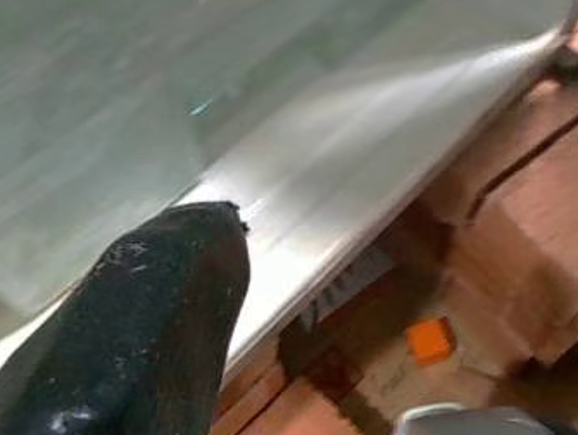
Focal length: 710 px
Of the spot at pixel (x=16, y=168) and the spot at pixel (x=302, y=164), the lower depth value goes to the spot at pixel (x=16, y=168).
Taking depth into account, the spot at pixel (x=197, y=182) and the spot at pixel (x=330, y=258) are 8.4 centimetres apart.
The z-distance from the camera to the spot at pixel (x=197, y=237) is 8.4 centimetres.
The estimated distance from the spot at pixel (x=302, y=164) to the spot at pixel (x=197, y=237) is 31.2 centimetres.
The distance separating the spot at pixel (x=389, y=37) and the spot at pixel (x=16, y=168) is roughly 24.3 centimetres.
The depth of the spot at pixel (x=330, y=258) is 37.1 centimetres.
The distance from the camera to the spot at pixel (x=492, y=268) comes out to 49.8 centimetres.
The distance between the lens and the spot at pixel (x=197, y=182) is 38.7 centimetres.
